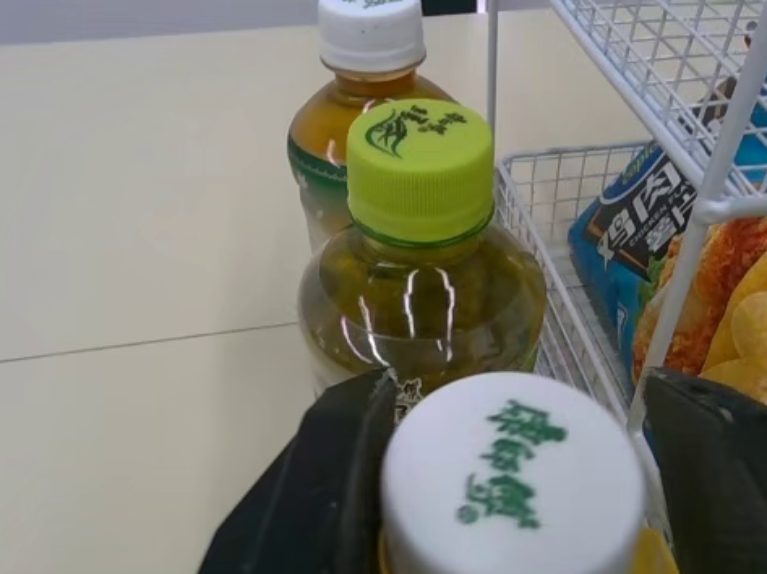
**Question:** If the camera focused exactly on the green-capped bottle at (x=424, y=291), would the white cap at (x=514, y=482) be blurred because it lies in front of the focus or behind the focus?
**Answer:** in front of the focus

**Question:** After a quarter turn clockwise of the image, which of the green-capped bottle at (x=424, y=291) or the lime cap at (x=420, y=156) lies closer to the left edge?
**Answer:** the green-capped bottle

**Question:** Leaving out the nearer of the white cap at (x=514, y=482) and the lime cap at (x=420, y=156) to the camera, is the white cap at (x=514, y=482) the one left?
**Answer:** no

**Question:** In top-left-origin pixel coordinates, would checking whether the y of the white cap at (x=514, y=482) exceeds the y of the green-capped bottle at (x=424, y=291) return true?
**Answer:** yes

